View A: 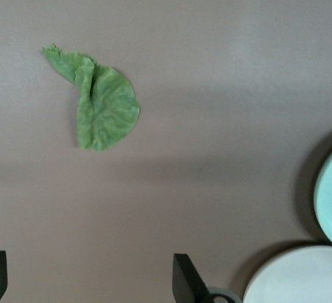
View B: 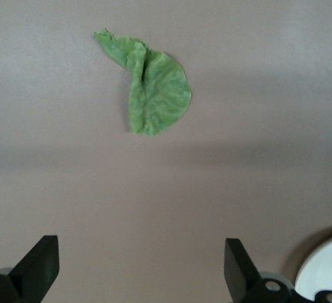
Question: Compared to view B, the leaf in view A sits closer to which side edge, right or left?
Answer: left

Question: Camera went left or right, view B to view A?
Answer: right

